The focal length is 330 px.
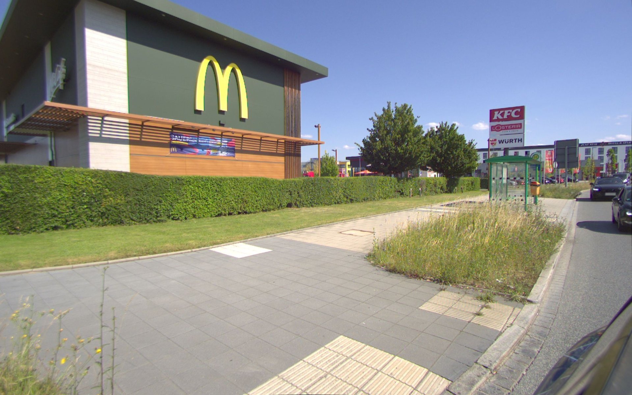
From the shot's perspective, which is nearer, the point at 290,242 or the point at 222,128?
the point at 290,242

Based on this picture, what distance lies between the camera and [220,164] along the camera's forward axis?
18.7 m

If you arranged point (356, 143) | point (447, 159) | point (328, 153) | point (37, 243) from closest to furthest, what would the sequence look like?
1. point (37, 243)
2. point (356, 143)
3. point (447, 159)
4. point (328, 153)

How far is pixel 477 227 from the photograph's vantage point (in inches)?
306

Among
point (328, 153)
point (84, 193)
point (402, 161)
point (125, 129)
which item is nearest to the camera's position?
point (84, 193)

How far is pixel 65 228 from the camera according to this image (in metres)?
8.82

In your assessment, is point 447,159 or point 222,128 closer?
point 222,128

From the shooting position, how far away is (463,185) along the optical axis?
3366cm

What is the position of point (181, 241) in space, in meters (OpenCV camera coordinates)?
(-2.95, 1.03, 7.38)

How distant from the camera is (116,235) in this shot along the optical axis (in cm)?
806

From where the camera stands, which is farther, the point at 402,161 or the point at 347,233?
the point at 402,161

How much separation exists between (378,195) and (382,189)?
2.28 ft

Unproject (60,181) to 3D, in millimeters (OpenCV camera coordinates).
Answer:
(-6600, -296, 8574)

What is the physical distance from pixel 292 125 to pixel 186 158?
828 centimetres

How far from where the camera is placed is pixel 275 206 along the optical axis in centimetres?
1389

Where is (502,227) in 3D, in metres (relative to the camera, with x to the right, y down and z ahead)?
(4.16, 0.72, 7.13)

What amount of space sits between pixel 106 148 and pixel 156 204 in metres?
6.19

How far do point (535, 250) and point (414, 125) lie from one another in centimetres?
1973

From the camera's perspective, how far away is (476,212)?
9.03 m

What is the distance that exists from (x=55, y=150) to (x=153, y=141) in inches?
264

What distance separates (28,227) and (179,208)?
12.4 feet

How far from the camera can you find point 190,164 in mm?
17347

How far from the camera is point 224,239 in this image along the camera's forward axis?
307 inches
